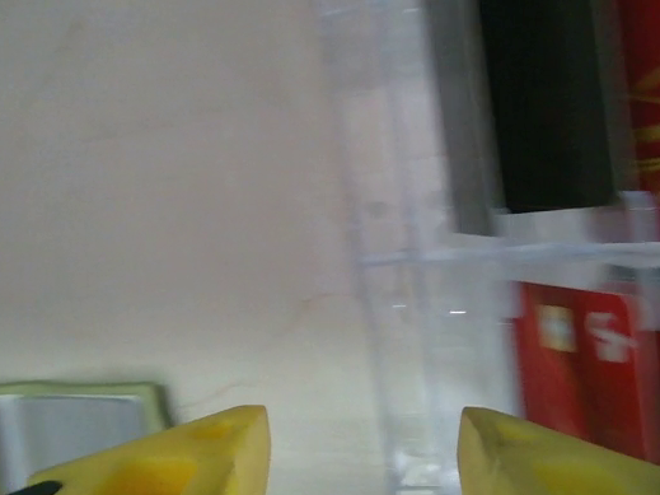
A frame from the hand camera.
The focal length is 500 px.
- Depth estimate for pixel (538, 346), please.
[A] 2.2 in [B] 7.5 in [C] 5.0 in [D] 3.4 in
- [C]
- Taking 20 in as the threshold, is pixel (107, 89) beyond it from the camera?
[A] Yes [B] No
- [B]
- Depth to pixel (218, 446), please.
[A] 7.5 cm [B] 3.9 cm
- [A]
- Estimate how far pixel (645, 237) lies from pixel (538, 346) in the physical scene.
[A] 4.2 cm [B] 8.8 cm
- [A]
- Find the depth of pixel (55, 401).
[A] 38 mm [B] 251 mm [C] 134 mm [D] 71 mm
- [B]
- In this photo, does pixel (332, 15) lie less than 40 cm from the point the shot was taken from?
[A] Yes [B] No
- [A]
